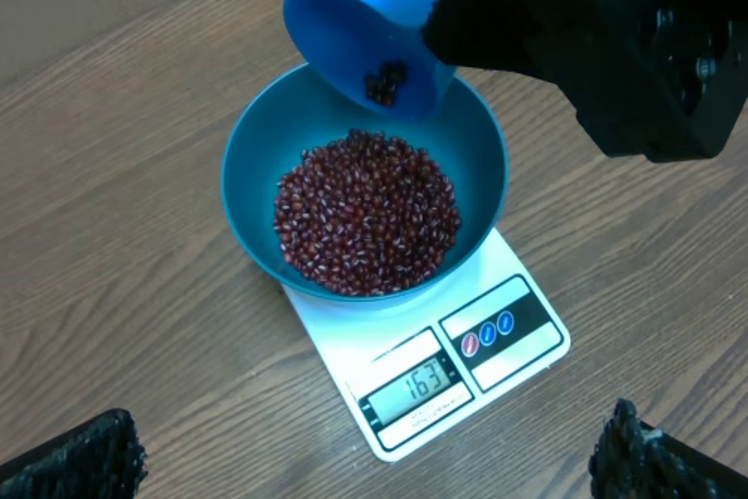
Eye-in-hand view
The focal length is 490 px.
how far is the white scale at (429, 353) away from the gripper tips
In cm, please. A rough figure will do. 23
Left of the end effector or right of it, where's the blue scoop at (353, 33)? left
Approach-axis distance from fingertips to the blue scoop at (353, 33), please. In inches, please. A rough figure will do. 7
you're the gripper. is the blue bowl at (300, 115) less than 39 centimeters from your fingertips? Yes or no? yes
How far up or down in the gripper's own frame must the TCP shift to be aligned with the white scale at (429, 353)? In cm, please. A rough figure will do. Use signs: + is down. 12
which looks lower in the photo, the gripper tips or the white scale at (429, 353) the gripper tips
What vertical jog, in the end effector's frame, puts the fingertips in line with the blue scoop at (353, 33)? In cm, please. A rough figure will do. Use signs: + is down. -7
